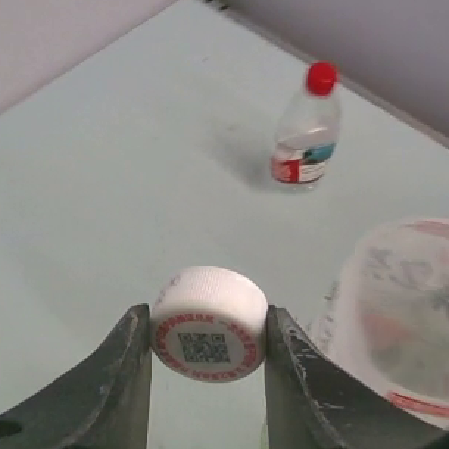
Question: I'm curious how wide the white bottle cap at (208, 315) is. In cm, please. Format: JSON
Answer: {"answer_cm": 2.7}

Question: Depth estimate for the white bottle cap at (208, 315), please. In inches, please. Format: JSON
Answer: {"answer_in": 5.1}

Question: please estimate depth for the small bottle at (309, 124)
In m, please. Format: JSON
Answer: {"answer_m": 0.621}

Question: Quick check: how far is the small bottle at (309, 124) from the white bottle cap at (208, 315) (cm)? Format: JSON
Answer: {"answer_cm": 52.2}

